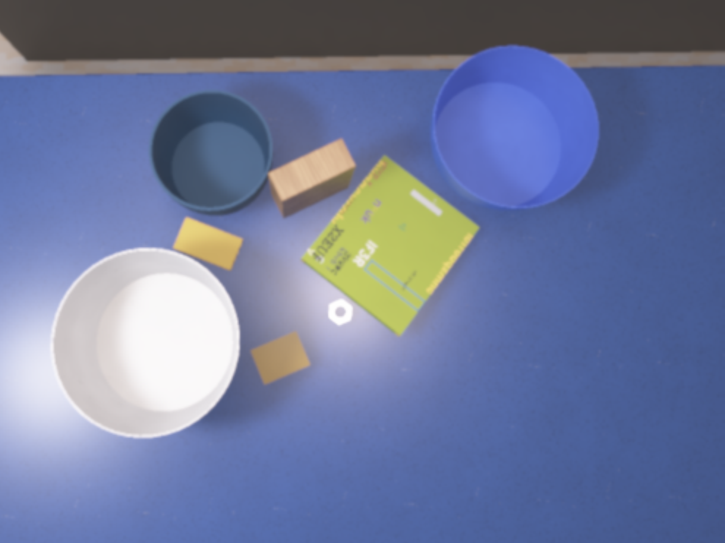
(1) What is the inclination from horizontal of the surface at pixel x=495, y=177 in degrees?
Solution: 0
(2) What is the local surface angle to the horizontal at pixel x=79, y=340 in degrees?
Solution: 83
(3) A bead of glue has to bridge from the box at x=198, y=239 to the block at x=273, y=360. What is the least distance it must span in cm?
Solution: 10
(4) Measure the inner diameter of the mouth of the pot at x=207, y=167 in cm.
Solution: 14
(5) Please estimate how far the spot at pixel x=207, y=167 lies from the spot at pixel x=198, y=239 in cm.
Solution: 9
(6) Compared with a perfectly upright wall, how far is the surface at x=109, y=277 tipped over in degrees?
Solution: 7
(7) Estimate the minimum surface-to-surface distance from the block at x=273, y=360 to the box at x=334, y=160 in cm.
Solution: 14
